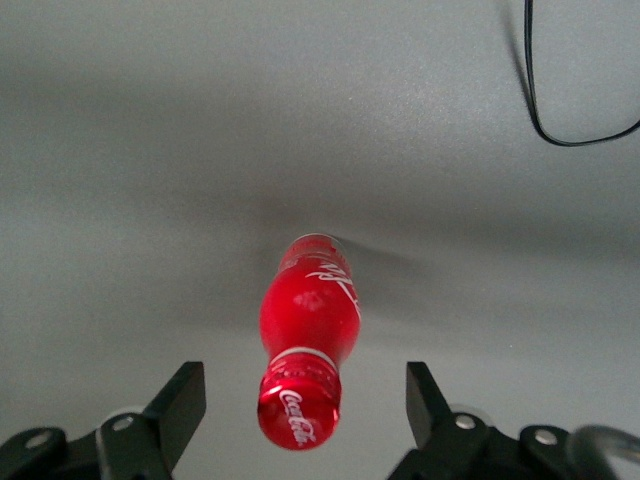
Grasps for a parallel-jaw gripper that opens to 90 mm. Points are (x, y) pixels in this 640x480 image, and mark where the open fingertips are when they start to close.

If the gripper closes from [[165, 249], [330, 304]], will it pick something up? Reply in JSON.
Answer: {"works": false, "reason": "slips"}

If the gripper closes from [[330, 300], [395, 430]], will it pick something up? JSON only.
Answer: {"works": false, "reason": "slips"}

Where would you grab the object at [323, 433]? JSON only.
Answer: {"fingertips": [[212, 378], [385, 324]]}

